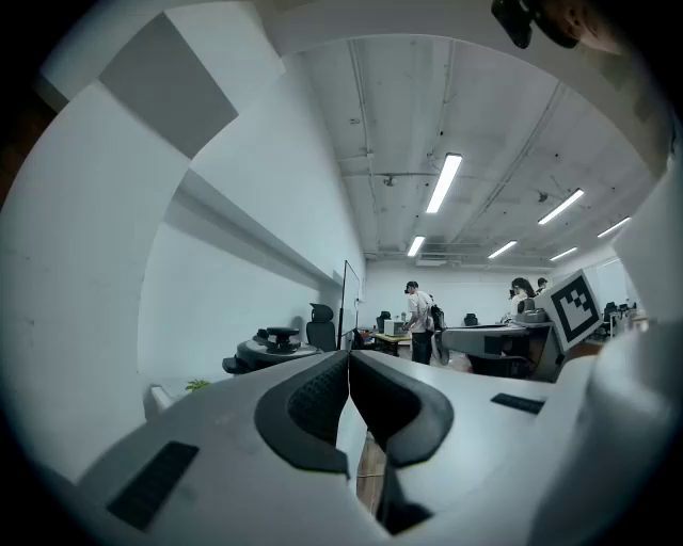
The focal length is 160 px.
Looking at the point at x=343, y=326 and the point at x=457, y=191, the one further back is the point at x=457, y=191.
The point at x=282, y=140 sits 2.5 ft from the camera.
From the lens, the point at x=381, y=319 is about 14.3 ft away.
